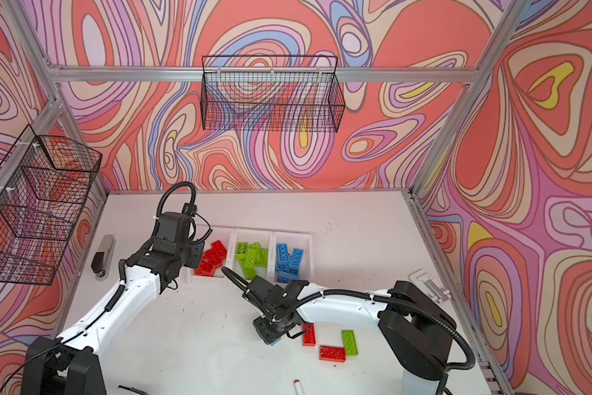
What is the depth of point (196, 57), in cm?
91.2
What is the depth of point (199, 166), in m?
1.207
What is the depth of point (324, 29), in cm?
87.2
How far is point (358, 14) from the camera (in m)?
0.846
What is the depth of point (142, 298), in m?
0.546
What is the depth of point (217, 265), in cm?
99.9
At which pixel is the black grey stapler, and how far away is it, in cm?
(102, 257), 99.7 cm
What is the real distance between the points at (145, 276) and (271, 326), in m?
0.348
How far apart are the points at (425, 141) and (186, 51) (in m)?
0.839
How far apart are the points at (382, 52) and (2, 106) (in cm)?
98.2
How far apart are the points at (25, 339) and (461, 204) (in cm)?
129.3
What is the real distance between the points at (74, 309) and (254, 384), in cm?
55.7
